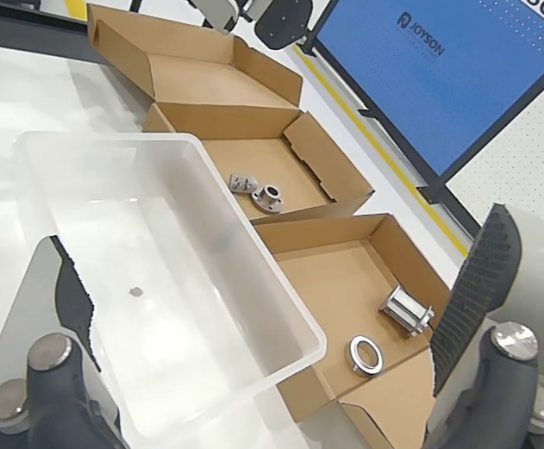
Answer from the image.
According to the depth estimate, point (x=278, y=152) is 0.728 meters from the camera.
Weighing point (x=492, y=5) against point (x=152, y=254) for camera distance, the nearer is point (x=152, y=254).
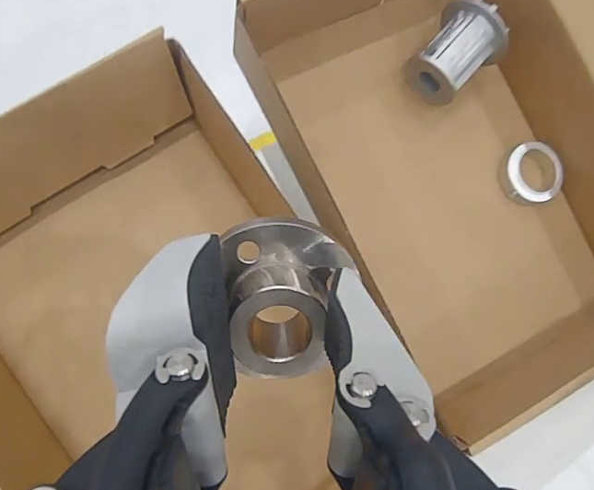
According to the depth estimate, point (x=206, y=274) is 0.117 meters from the camera.
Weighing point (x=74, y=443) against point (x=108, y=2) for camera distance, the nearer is point (x=74, y=443).
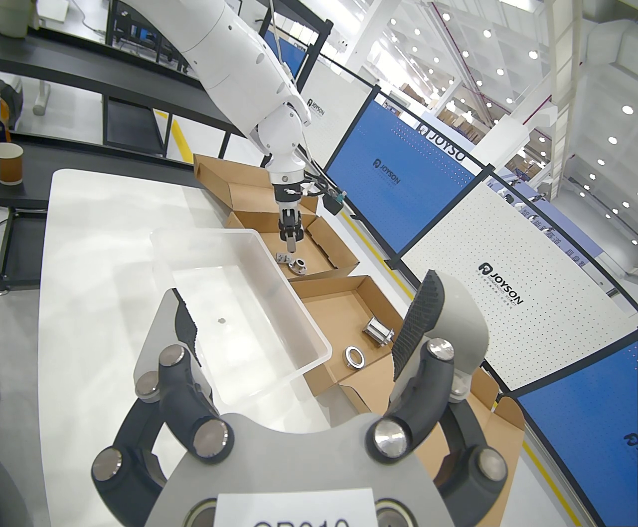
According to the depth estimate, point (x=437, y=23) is 3.245 meters from the camera.
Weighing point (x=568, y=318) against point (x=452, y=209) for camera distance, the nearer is point (x=568, y=318).
